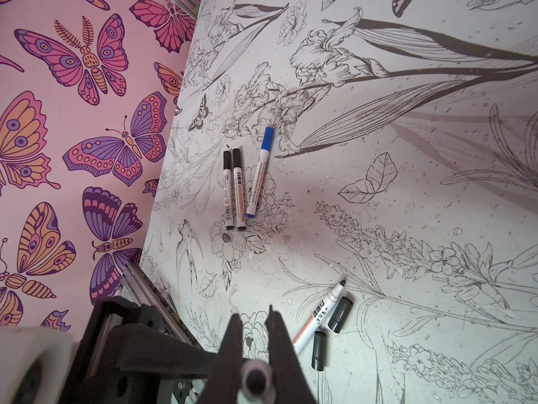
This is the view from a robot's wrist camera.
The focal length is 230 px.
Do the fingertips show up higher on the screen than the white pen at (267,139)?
no
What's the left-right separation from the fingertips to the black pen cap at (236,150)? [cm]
3 centimeters to the left
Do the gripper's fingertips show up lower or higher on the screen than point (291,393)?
higher
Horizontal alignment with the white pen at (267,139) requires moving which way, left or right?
right
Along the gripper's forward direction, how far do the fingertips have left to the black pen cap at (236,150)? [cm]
33 centimeters
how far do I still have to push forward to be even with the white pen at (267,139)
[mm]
294 millimeters
